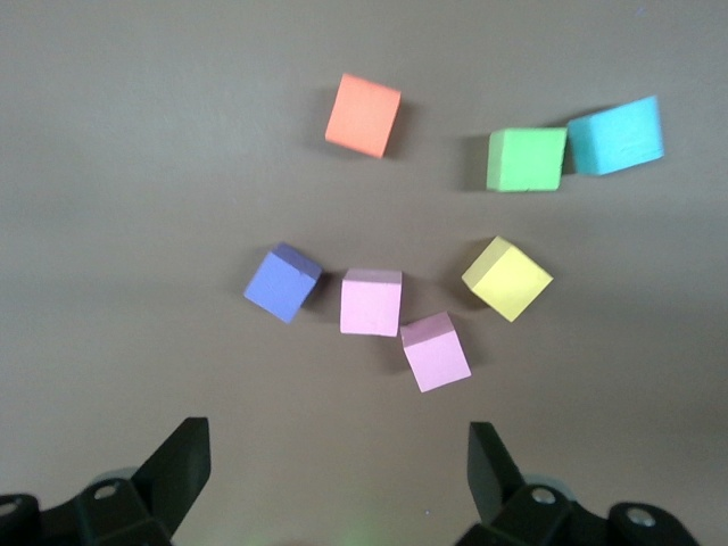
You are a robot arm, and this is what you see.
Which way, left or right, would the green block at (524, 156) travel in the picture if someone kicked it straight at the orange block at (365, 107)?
left
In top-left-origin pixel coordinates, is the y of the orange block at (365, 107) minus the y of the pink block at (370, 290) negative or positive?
negative
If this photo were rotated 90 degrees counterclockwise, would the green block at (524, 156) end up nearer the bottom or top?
top
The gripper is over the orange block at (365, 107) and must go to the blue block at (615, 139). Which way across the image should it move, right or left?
right
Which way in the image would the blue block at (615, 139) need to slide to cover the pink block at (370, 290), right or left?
left
